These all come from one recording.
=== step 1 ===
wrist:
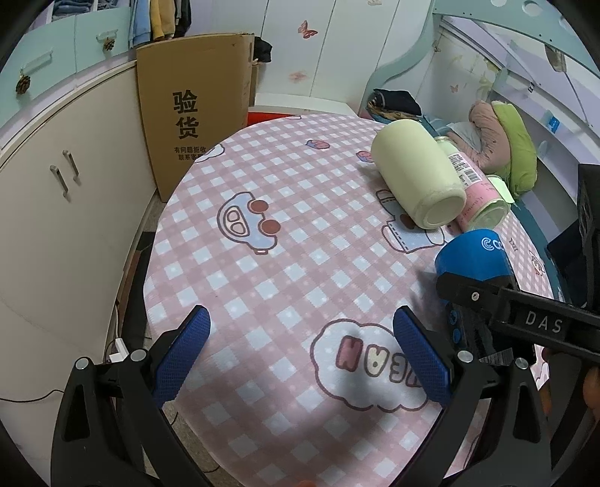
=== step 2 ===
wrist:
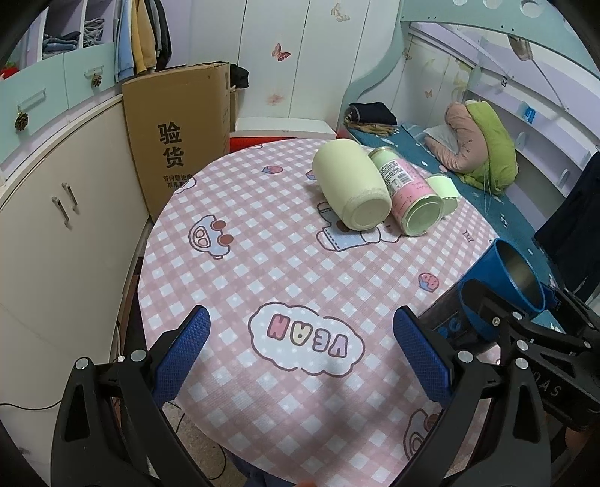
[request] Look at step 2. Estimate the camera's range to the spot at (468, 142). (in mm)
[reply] 1077 mm
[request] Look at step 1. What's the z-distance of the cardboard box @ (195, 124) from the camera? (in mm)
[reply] 790 mm
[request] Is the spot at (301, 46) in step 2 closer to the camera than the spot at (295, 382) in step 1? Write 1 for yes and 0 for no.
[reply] 0
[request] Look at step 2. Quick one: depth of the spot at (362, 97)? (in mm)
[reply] 1438 mm
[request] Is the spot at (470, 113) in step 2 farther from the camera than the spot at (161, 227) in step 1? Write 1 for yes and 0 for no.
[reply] 1
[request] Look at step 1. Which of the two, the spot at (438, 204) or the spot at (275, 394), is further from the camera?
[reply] the spot at (438, 204)
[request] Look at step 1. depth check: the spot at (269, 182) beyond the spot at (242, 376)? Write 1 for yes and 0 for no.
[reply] 1
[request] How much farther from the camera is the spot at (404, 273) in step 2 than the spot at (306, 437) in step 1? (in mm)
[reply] 147 mm
